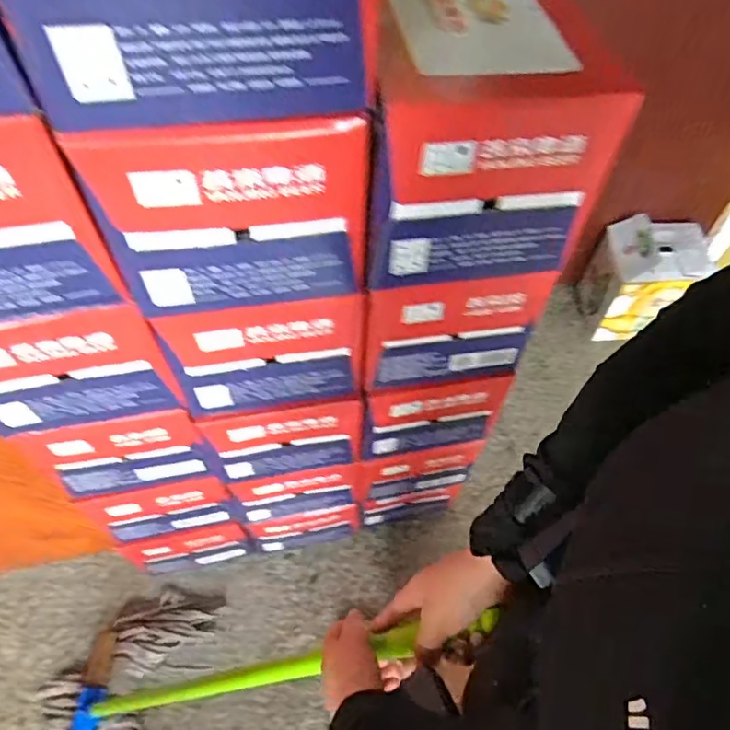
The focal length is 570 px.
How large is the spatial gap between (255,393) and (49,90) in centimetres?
46.3

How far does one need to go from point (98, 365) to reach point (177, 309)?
0.164 meters

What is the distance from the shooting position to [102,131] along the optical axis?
438 mm

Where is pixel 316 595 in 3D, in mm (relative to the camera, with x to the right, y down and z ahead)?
(-105, 537, 1366)

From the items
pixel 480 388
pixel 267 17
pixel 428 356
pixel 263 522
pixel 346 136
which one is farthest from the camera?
pixel 263 522

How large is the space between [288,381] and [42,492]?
549 mm

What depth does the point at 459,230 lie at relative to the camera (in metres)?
0.593

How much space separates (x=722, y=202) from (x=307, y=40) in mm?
1846

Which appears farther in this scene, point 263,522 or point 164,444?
point 263,522

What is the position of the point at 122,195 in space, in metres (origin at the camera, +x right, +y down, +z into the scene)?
(-0.197, -0.141, 0.491)

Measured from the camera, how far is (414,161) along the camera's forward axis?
50.8cm

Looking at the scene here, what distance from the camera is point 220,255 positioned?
0.568 meters

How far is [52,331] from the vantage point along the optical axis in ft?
2.142

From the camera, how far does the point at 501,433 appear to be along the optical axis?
161.1cm

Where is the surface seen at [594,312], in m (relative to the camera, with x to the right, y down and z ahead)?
(0.748, -0.170, 1.790)

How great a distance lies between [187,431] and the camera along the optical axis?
880 mm

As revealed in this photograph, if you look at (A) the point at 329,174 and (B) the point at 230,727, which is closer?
(A) the point at 329,174

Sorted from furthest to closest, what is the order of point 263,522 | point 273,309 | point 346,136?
point 263,522
point 273,309
point 346,136

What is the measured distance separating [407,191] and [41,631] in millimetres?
1335

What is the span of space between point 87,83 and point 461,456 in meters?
0.874

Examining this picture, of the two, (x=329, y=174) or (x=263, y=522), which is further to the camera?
(x=263, y=522)

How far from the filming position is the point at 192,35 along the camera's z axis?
1.284ft

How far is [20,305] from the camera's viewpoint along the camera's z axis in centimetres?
61.0
